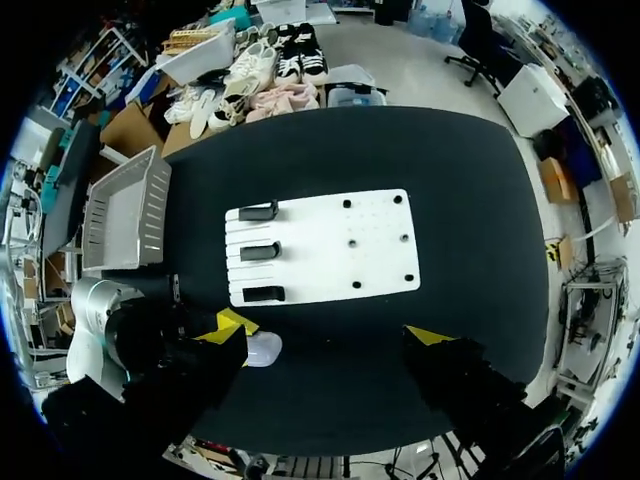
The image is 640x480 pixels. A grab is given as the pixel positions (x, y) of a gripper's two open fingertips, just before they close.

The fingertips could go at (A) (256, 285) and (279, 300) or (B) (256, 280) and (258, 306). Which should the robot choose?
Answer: B

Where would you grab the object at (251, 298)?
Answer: [[266, 278], [269, 306]]

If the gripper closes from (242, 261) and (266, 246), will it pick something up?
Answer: No

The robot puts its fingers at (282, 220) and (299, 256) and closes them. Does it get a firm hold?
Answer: No

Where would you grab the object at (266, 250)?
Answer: [[263, 239], [266, 267]]

